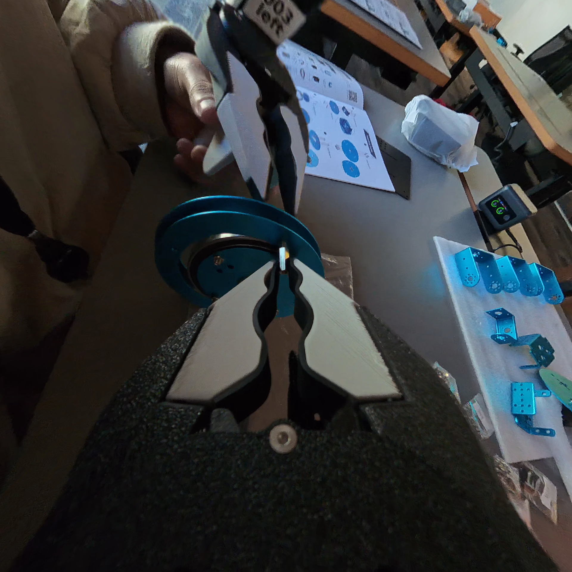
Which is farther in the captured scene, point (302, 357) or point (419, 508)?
point (302, 357)

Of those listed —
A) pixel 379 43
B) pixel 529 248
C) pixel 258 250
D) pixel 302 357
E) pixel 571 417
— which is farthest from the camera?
pixel 379 43

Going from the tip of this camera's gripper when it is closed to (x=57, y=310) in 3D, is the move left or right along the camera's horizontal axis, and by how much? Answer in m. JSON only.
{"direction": "left", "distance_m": 0.173}

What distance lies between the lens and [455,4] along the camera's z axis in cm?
190.3

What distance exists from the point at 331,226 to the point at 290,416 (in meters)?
0.23

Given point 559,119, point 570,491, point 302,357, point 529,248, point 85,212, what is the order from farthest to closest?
point 559,119 → point 529,248 → point 570,491 → point 85,212 → point 302,357

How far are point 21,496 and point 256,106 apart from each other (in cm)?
27.2

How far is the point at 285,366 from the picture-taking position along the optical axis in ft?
0.74

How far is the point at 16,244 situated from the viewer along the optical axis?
15.7 centimetres

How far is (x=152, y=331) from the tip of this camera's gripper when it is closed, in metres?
0.13

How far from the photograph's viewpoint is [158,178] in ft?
0.84

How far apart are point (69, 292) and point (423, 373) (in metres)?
0.24

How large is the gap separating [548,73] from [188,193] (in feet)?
14.46

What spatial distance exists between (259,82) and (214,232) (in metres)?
0.13

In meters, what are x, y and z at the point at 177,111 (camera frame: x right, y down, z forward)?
(-0.101, -0.163, 0.224)

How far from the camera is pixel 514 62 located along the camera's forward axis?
161.0cm

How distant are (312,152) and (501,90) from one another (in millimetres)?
2042

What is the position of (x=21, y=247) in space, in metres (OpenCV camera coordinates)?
(-0.176, -0.025, 0.159)

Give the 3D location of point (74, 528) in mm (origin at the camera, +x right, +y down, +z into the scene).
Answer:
(-36, 41, 41)

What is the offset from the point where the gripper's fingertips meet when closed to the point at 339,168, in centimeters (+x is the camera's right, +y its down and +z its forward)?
(8.7, -17.2, 23.1)

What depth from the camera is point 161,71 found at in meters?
0.22

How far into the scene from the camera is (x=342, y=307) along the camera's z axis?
0.312ft

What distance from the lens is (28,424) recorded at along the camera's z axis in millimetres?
157

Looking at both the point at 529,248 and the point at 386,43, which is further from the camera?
the point at 386,43

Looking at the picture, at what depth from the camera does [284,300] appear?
0.604ft

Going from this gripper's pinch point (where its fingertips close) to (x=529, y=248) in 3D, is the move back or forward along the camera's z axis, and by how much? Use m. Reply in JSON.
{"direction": "forward", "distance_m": 0.383}

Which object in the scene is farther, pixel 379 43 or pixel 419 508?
pixel 379 43
